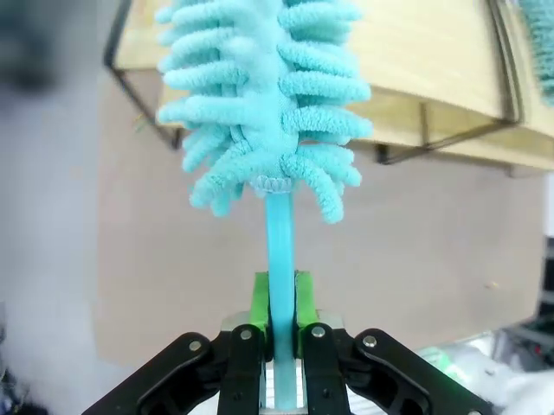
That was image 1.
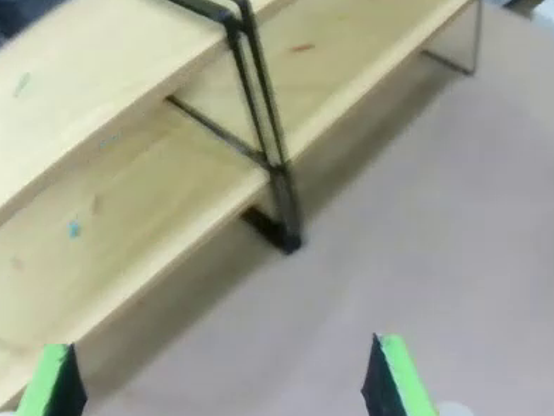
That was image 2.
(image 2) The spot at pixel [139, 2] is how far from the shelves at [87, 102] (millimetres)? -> Approx. 127 mm.
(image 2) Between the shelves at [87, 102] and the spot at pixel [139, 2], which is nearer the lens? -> The shelves at [87, 102].
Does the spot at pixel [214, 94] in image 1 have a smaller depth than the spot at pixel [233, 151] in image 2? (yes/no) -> Yes.
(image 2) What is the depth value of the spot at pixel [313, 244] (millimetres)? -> Approx. 646 mm.
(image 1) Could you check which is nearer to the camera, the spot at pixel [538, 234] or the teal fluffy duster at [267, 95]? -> The teal fluffy duster at [267, 95].
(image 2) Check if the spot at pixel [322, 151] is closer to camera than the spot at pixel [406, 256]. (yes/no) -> No.
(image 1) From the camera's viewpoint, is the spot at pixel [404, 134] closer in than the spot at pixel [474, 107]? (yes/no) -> No.
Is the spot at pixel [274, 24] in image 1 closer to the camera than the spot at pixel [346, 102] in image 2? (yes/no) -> Yes.
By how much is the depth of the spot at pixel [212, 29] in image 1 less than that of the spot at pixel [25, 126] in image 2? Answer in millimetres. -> 261 mm.
